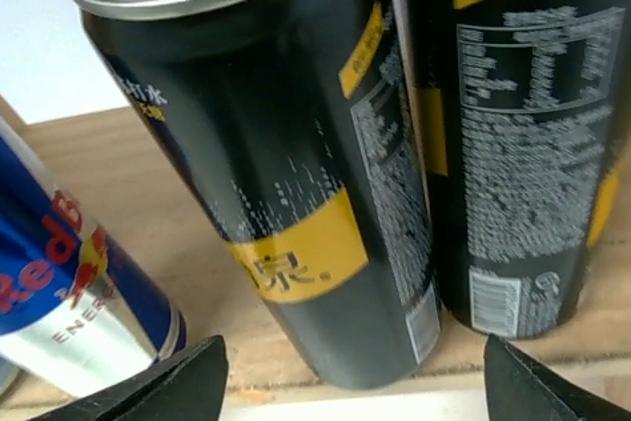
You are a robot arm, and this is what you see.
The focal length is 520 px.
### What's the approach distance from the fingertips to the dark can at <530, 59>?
Approx. 1.7 centimeters

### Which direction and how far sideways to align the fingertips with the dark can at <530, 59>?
Right 3.6 centimeters

